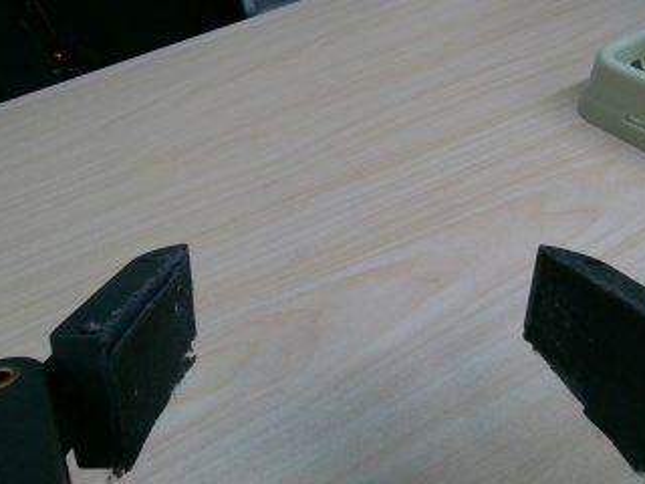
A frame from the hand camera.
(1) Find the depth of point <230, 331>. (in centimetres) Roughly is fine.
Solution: 19 cm.
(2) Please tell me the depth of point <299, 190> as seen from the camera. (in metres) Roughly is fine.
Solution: 0.24 m.
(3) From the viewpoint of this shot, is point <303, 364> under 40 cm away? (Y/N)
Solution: Y.
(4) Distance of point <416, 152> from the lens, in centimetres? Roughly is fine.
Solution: 25 cm.
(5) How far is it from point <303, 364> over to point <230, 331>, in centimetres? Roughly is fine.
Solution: 4 cm.
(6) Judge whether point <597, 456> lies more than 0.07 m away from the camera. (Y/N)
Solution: Y.
